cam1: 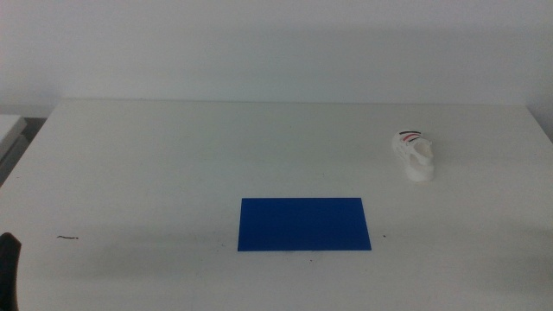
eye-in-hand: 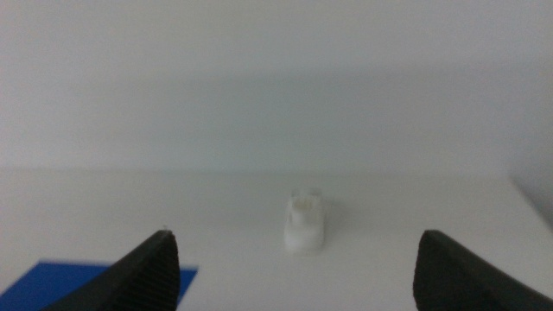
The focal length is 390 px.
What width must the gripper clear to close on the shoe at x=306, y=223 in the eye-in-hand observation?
4.7 centimetres
